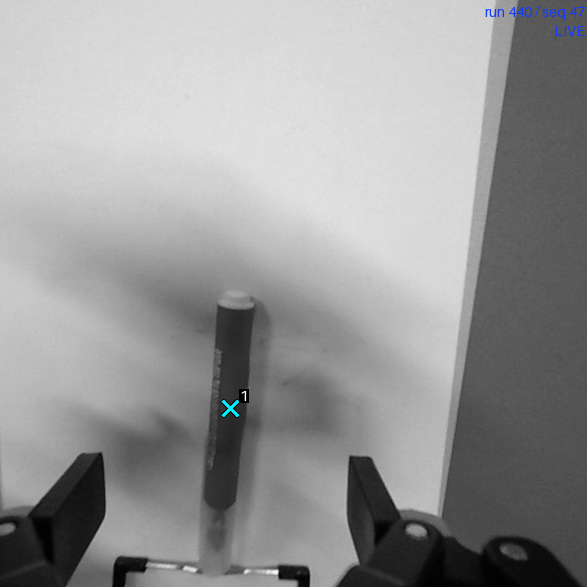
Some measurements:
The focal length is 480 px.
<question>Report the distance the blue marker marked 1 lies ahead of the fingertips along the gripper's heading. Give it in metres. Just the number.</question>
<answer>0.046</answer>
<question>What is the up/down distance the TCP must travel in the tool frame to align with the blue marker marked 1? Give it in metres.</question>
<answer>up 0.007</answer>
